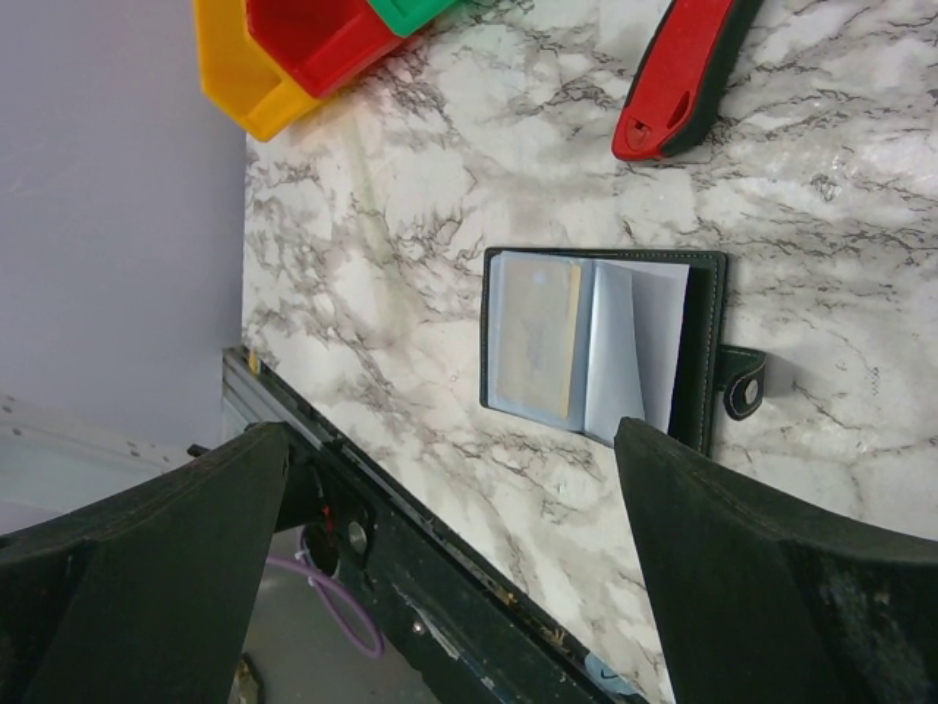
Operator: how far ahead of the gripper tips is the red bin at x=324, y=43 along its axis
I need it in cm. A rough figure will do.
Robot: about 35 centimetres
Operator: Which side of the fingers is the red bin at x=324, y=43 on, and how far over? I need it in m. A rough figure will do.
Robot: 0.10 metres to the left
